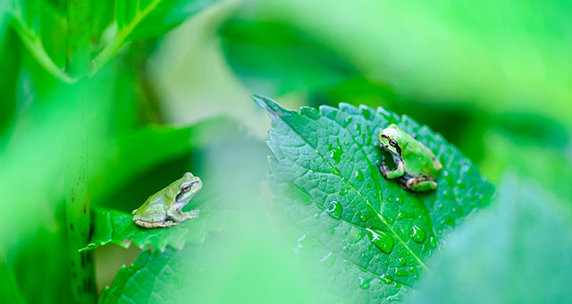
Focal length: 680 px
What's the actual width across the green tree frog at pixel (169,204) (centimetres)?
1.3 cm
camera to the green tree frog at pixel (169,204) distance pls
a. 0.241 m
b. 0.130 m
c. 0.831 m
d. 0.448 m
a. 0.241 m
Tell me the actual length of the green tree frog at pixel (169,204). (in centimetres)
2.7 cm
